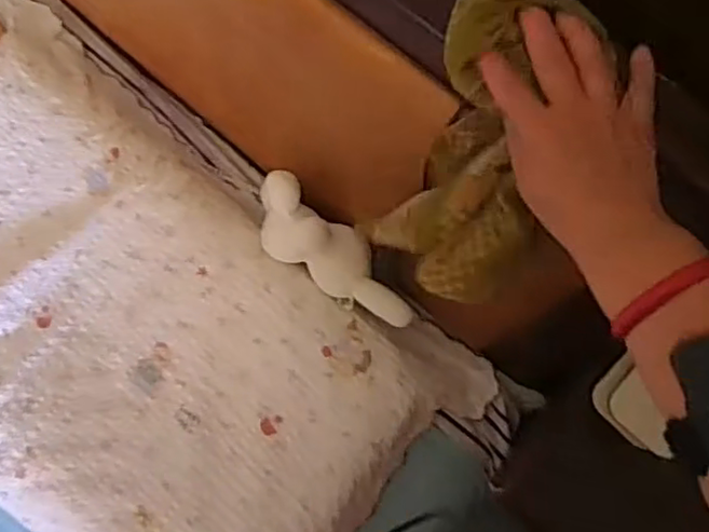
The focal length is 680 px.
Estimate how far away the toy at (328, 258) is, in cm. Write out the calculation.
Edge pixels: (260, 190), (412, 322)
True size ≈ 19.1 cm
Apparent size = √((412 - 260)² + (322 - 190)²) = 201 px
Distance from the camera = focal length × true size / apparent size = 680 × 19.1 / 201 = 64.6 cm
